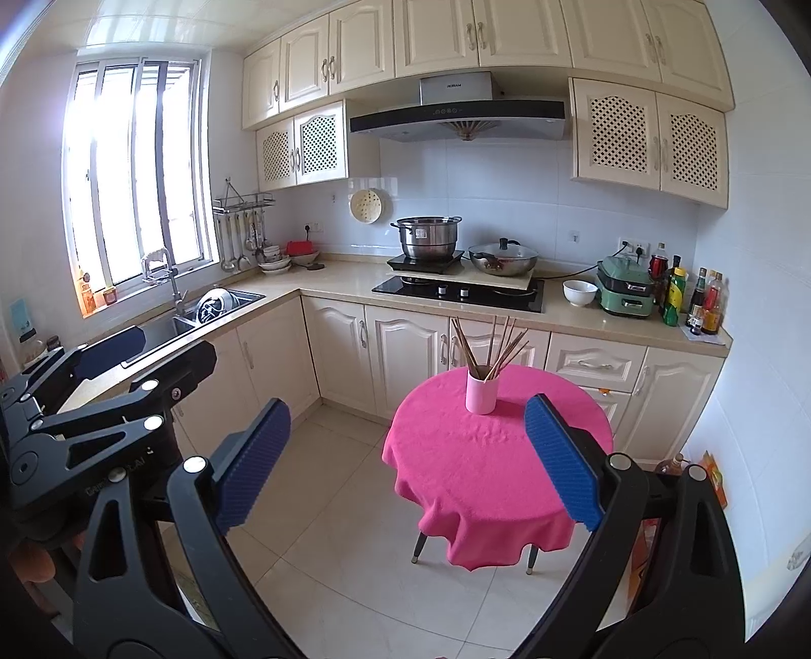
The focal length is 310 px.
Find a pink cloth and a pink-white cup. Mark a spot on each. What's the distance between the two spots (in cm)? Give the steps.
Pink cloth: at (474, 472), depth ≈ 58.1 cm
Pink-white cup: at (480, 397), depth ≈ 73.5 cm
Gap in the image plane ≈ 13.2 cm
Depth gap = 73.5 - 58.1 = 15.4 cm
Straight-line distance = √(gap in the image plane² + depth gap²) = √(13.2² + 15.4²) = 20.3 cm
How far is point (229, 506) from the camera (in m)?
0.07
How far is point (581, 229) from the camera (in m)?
1.34
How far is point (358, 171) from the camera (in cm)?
152.9
